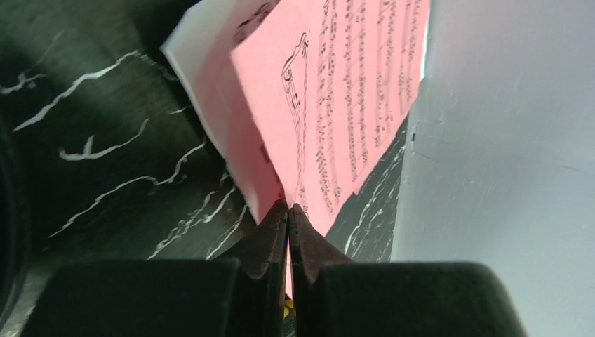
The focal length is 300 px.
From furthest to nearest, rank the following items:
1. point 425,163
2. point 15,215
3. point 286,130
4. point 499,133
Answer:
point 425,163
point 499,133
point 286,130
point 15,215

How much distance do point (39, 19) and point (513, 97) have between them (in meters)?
0.412

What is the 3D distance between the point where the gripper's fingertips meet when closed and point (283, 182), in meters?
0.022

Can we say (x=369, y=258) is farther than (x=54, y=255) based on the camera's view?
Yes

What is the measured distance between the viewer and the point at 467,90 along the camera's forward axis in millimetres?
361

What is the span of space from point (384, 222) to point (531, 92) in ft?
0.836

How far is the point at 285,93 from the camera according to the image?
0.150 m

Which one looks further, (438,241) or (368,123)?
(438,241)

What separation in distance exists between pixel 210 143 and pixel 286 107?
4.4 centimetres

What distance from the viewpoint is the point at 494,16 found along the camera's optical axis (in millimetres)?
299

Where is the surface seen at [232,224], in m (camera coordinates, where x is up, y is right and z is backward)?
(-0.028, -0.032, -0.163)

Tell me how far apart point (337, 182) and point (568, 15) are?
10.18 inches

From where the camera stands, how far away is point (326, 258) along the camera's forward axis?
0.080 m

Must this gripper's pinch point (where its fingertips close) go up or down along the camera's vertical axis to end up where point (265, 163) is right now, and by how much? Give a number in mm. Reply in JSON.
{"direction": "up", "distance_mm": 22}

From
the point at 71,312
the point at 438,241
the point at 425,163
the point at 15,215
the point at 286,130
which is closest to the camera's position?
the point at 71,312

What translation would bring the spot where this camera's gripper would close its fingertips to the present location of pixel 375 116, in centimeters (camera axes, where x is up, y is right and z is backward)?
(6.7, 7.8, -12.7)

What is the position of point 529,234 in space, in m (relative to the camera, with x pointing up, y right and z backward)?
(-0.095, 0.355, -0.448)

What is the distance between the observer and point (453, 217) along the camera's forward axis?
509mm

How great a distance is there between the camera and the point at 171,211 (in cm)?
12.6

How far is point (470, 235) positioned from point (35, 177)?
1.913 feet

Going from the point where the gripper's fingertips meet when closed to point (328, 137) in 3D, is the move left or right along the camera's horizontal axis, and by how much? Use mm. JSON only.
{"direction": "right", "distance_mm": 27}

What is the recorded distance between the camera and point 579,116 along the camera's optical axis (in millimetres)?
315

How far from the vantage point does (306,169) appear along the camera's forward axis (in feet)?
0.656

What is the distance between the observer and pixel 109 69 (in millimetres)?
90

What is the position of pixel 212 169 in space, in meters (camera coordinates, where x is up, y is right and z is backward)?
(0.001, -0.036, -0.137)

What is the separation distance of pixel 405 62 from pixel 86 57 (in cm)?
28.6

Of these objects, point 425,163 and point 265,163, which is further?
point 425,163
